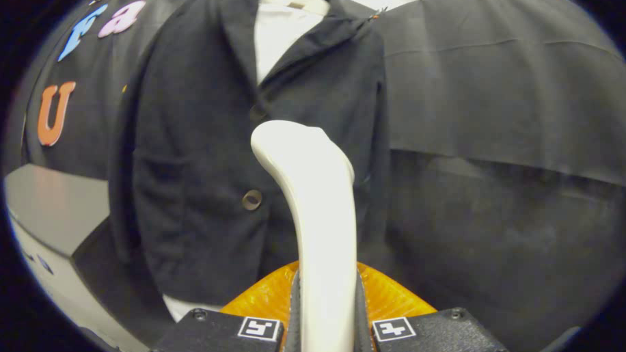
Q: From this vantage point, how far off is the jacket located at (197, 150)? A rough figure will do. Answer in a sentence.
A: From the viewpoint of this photo, the jacket located at (197, 150) is 24 cm away.
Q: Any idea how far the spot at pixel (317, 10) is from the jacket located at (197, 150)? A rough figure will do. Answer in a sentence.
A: The actual distance between the spot at pixel (317, 10) and the jacket located at (197, 150) is close to 34 cm.
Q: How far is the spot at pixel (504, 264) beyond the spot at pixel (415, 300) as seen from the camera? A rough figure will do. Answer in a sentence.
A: The spot at pixel (504, 264) is more remote from the camera than the spot at pixel (415, 300) by 23 cm.
